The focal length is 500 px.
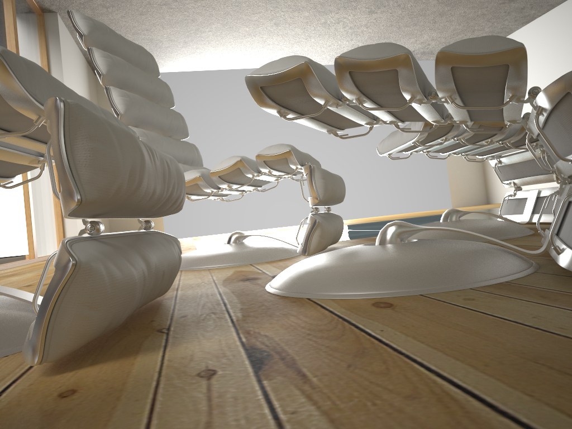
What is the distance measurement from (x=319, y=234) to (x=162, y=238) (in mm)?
684

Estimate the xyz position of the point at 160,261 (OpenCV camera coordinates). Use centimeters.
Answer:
(-21, 11, 85)

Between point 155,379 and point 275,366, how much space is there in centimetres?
12

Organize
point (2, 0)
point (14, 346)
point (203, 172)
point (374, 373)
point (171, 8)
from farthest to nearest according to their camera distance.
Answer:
point (171, 8) > point (2, 0) > point (203, 172) > point (14, 346) > point (374, 373)

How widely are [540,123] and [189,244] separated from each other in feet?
11.7

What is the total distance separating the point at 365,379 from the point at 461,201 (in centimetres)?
816

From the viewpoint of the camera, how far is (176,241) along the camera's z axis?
1.05 m

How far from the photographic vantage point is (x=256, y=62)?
726cm

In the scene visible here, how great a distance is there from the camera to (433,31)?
6739 millimetres

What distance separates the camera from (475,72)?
74 centimetres

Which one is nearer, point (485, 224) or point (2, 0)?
point (485, 224)

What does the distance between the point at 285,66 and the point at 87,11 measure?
4.97 m

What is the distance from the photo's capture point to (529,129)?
3.49ft

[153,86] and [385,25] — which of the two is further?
[385,25]

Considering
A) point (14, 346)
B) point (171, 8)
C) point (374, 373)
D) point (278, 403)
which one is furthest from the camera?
point (171, 8)

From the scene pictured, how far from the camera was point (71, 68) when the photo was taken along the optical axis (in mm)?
5448

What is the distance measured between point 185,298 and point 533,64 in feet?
23.5

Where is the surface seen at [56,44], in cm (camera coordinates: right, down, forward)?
(-232, -156, 499)

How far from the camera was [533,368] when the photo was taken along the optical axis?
0.40 meters

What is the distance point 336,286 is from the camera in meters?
0.84

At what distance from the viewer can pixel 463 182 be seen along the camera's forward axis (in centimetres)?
811

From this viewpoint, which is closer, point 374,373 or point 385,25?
point 374,373

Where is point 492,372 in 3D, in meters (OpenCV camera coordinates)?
(0.17, 0.14, 0.40)
